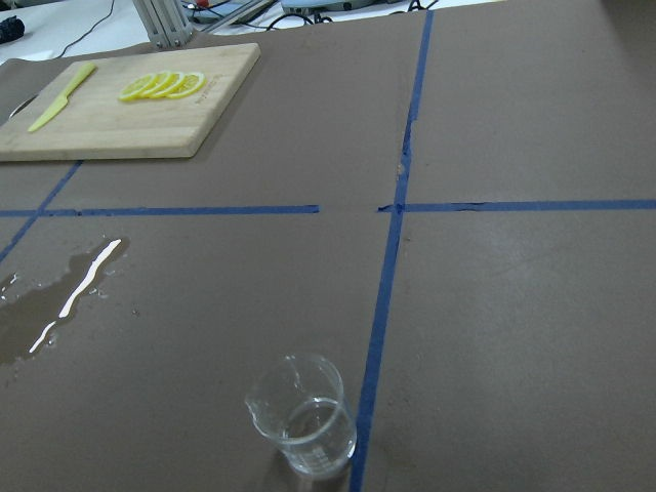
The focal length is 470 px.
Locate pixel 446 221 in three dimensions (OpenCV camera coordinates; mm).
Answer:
(96, -18, 387)

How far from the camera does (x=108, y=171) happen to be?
0.545 m

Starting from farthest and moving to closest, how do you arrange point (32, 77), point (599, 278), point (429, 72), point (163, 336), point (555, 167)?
1. point (32, 77)
2. point (429, 72)
3. point (555, 167)
4. point (163, 336)
5. point (599, 278)

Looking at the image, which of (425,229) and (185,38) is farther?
(185,38)

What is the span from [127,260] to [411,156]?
282 mm

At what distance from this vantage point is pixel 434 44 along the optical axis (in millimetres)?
590

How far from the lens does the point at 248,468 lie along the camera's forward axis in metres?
0.285

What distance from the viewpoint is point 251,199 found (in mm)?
459

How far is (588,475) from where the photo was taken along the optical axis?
0.247 metres

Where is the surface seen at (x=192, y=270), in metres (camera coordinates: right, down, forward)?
(-0.119, 0.022, 0.410)

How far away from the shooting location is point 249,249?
412 mm

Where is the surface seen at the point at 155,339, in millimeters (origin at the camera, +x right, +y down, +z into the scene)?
(-134, 74, 366)

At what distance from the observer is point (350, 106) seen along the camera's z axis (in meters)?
0.535

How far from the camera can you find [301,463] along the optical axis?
0.270 m

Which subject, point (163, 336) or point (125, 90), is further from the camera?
point (125, 90)

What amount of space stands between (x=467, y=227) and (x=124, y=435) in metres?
0.292

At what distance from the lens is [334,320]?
1.131 feet

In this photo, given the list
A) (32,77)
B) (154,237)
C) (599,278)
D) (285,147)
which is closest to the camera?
(599,278)

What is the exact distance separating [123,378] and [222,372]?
0.077 meters

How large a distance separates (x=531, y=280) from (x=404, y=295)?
0.292 ft

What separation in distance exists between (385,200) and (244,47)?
0.376 meters

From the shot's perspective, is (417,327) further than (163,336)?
No

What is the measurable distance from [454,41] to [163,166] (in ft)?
1.252
